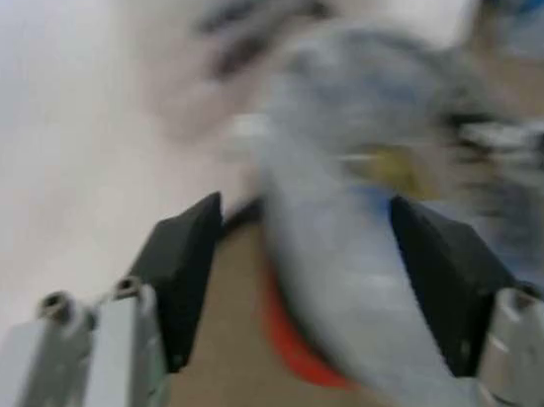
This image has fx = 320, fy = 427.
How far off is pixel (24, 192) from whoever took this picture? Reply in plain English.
The distance between the lens and pixel (24, 192) is 38.7 centimetres.
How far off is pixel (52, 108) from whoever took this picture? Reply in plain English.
The distance between the lens and pixel (52, 108) is 35.5 centimetres.
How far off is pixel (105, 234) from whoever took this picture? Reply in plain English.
The distance between the lens and pixel (105, 234) is 48.3 centimetres.
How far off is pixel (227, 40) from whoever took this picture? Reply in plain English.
The distance between the lens and pixel (227, 40) is 37.9 centimetres.
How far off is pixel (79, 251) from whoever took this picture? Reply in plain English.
The distance between the lens and pixel (79, 251) is 47.5 centimetres.
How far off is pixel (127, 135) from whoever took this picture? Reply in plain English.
The distance between the lens and pixel (127, 135) is 41.0 centimetres.
